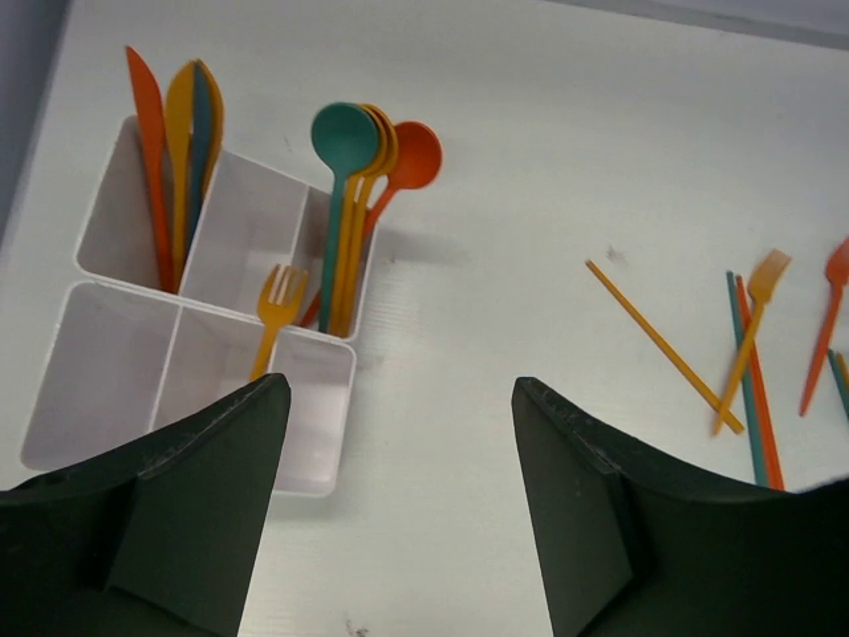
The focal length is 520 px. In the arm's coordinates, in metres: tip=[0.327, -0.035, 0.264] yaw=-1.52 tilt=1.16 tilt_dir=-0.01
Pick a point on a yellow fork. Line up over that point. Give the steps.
Yellow fork: at (279, 305)
Spot straight below the gripper: (364, 436)
Error right in the image ≈ -0.054 m
Error up in the image ≈ 0.065 m
Image right, in the arm's axes = (cos(yaw), sin(yaw)) = (cos(-1.52), sin(-1.52)) = (0.051, -0.999)
Image up, in the arm's axes = (-sin(yaw), cos(yaw)) = (0.999, 0.051)
Move = error right · image right + error up · image up = -0.054 · (0.051, -0.999) + 0.065 · (0.999, 0.051) = (0.062, 0.057) m
Target = tip + move = (0.327, -0.035) + (0.062, 0.057) = (0.389, 0.022) m
Distance to move = √(0.062² + 0.057²) = 0.084 m
Lined up already (within 0.02 m)? 0.084 ≥ 0.02, so no
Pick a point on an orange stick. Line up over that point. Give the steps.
Orange stick: at (767, 438)
Spot straight below the gripper: (364, 436)
Error right in the image ≈ 0.329 m
Error up in the image ≈ 0.001 m
Image right, in the arm's axes = (cos(yaw), sin(yaw)) = (cos(-1.52), sin(-1.52)) = (0.051, -0.999)
Image up, in the arm's axes = (-sin(yaw), cos(yaw)) = (0.999, 0.051)
Move = error right · image right + error up · image up = 0.329 · (0.051, -0.999) + 0.001 · (0.999, 0.051) = (0.018, -0.329) m
Target = tip + move = (0.327, -0.035) + (0.018, -0.329) = (0.345, -0.364) m
Distance to move = √(0.018² + (-0.329)²) = 0.329 m
Lined up already (within 0.02 m)? 0.329 ≥ 0.02, so no
